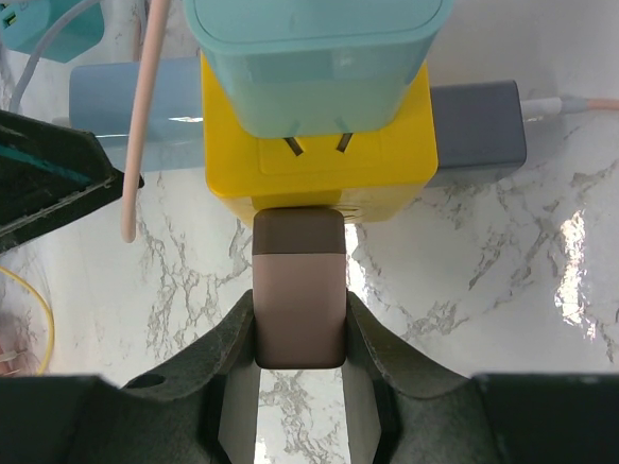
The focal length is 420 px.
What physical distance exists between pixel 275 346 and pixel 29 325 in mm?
298

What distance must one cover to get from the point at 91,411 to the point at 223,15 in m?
0.060

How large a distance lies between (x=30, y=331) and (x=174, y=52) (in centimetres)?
25.2

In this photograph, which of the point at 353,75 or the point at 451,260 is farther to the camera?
the point at 451,260

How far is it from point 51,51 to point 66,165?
183 mm

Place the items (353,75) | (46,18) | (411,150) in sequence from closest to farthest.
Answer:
(353,75), (411,150), (46,18)

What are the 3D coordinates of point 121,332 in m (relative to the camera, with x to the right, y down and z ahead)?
(-0.123, 0.066, 0.269)

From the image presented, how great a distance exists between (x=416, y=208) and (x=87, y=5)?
0.207 meters

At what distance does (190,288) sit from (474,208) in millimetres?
156

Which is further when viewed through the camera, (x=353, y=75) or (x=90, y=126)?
(x=90, y=126)

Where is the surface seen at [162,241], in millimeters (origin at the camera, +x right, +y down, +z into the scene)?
(-85, 6, 240)

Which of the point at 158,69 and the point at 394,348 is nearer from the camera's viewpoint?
the point at 394,348

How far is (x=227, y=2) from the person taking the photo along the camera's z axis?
0.221 feet

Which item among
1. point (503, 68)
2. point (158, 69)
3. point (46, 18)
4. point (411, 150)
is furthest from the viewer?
point (46, 18)

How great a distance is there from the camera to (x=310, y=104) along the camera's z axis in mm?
86

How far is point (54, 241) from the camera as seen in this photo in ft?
0.947

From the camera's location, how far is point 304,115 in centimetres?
9.0

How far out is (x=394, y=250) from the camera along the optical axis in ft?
0.581

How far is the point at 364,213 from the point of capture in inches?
5.41

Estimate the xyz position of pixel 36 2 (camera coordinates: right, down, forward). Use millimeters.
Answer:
(-142, -119, 215)

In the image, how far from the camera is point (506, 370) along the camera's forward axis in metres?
0.163

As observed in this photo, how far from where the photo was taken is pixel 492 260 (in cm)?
16.0

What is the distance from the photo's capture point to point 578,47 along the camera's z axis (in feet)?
0.455
